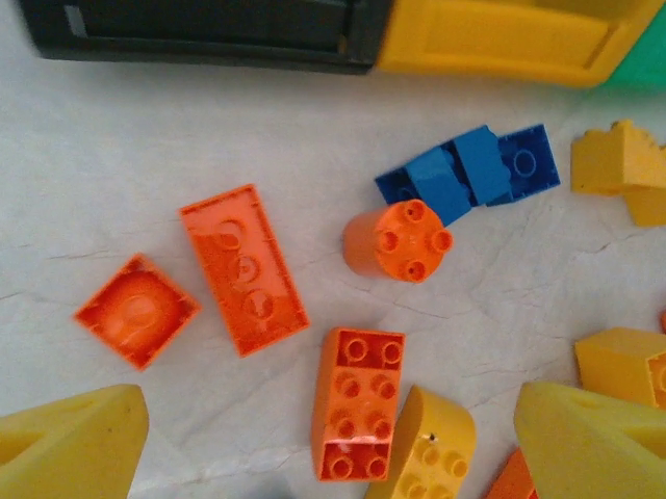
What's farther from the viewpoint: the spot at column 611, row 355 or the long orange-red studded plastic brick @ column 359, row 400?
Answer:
The spot at column 611, row 355.
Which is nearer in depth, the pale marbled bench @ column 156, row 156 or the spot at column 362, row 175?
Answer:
The pale marbled bench @ column 156, row 156.
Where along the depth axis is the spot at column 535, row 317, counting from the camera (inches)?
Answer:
8.7 inches.
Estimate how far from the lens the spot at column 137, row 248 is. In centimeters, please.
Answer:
16.4 centimeters.
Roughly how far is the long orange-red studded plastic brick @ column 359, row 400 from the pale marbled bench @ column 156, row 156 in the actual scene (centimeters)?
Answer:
13.1 centimeters.
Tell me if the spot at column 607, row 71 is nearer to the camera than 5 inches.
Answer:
No.
